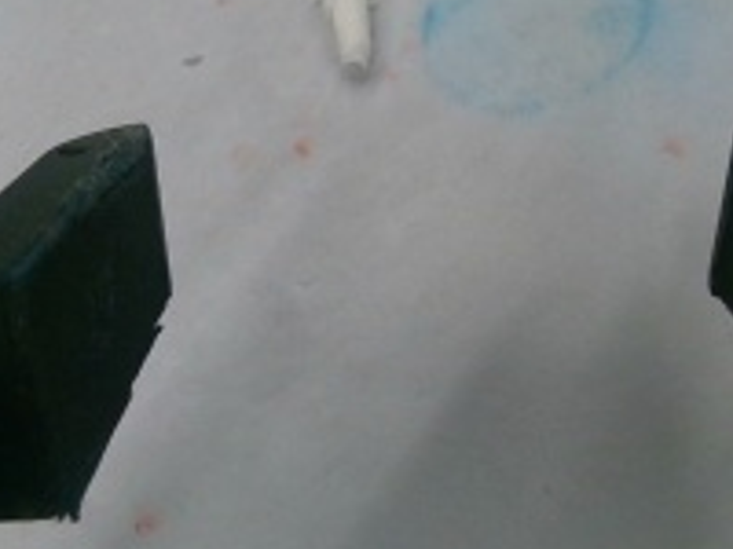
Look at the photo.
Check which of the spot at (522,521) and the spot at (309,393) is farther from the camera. In terms of distance to the camera, between the spot at (522,521) and the spot at (309,393) the larger belongs to the spot at (309,393).
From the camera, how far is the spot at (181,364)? The camera sees the spot at (181,364) at a depth of 0.151 m.
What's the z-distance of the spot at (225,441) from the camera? The spot at (225,441) lies at roughly 0.141 m from the camera.
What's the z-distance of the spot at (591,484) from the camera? From the lens, the spot at (591,484) is about 0.116 m away.
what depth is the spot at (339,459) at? The camera's distance to the spot at (339,459) comes out to 0.132 m.
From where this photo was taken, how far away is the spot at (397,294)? The estimated depth of the spot at (397,294) from the camera is 0.140 m.
